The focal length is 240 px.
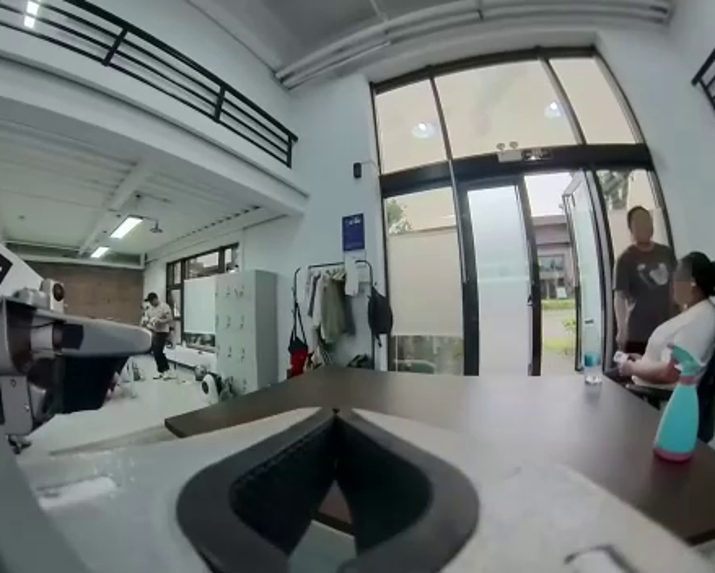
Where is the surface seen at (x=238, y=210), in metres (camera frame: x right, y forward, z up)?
(-1.825, 3.492, 1.183)

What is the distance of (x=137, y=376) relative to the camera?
10.671ft

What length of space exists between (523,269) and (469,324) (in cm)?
84.0

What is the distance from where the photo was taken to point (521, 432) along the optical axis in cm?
45.7

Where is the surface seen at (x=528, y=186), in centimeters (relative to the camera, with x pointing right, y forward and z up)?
(197.2, 245.9, 114.4)

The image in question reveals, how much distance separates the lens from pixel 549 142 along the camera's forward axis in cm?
227.8

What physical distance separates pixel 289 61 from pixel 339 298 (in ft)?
12.160

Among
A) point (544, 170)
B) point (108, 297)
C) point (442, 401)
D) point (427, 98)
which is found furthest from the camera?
point (108, 297)

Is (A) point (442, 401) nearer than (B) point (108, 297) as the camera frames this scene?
Yes

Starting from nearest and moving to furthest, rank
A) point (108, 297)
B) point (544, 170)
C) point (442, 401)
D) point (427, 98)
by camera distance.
point (442, 401)
point (544, 170)
point (427, 98)
point (108, 297)

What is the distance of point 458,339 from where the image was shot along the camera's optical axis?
8.800 feet

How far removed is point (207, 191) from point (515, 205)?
12.135 ft

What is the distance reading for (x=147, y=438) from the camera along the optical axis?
1.748m

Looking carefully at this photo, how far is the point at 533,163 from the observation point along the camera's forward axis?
90.88 inches

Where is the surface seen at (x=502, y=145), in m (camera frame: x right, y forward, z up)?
(1.683, 2.439, 1.611)

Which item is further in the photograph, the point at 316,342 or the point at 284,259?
the point at 284,259

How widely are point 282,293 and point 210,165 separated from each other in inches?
73.77

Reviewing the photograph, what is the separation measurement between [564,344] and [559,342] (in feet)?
0.345

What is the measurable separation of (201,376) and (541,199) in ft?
18.170

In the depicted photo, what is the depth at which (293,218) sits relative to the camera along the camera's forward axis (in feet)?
10.773

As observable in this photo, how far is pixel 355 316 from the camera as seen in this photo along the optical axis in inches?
111.50

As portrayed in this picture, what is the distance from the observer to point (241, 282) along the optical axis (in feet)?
10.025

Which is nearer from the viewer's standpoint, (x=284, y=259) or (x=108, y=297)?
(x=284, y=259)
